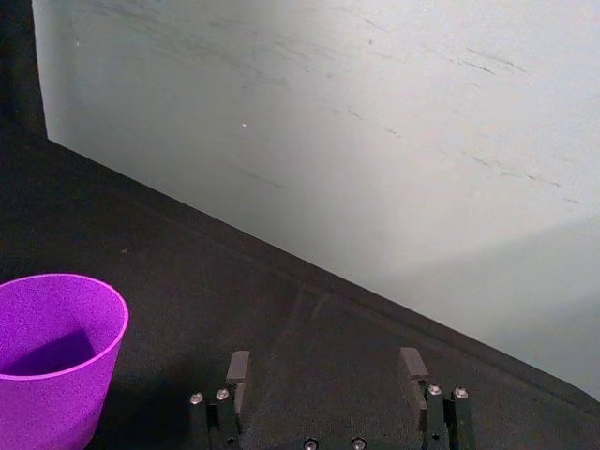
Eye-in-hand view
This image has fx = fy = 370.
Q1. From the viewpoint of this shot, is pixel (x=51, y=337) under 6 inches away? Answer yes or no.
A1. no

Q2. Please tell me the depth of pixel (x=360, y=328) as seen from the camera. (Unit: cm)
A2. It's about 35.7 centimetres away.

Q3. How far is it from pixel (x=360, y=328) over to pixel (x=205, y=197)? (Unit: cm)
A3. Somewhere around 54.6 centimetres.

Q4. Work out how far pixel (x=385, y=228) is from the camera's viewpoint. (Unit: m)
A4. 0.703 metres, roughly.

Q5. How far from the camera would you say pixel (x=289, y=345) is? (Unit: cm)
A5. I'd estimate 31.4 centimetres.

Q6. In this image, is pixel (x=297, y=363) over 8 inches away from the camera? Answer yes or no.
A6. yes

